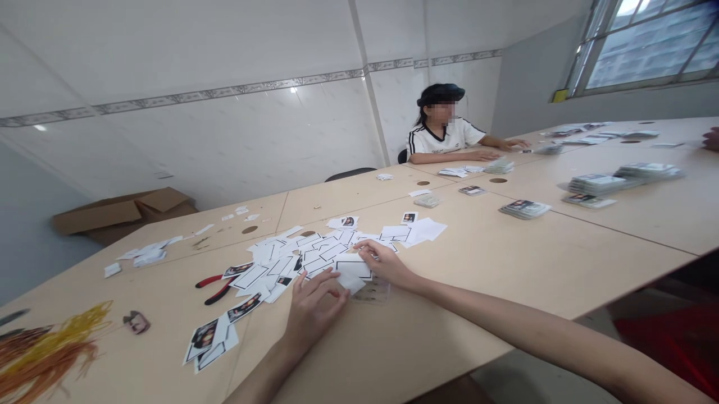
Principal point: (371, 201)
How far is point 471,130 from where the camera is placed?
114.8 cm

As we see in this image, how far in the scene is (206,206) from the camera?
78.80 inches

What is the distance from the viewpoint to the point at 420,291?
0.254 metres

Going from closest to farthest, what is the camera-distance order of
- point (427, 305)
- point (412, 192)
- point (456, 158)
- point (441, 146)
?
1. point (427, 305)
2. point (412, 192)
3. point (456, 158)
4. point (441, 146)

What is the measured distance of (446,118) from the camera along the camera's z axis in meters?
1.020

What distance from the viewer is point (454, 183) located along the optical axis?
0.695m

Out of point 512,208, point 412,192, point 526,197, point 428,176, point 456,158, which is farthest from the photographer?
point 456,158

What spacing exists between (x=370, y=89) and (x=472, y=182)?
5.605ft

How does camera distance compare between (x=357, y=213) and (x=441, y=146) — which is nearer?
(x=357, y=213)

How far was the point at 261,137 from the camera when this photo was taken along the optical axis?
1.705m

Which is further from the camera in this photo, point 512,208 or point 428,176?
point 428,176

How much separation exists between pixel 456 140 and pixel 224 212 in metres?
1.452

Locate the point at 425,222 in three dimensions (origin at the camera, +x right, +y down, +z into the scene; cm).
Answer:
(14.8, 7.6, 48.3)

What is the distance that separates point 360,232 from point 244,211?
683 mm

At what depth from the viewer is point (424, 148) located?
1.111m

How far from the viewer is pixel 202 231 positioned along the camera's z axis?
0.731 m

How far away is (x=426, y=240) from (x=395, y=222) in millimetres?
114

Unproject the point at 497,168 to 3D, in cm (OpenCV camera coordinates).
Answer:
(51.3, -17.8, 71.6)

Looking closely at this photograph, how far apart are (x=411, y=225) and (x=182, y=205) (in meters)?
2.566

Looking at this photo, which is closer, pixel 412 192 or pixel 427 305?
pixel 427 305

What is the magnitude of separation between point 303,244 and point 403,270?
0.313 m

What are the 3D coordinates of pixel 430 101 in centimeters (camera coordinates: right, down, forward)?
(32.7, -72.4, 96.6)

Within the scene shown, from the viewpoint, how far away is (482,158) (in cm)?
89.9
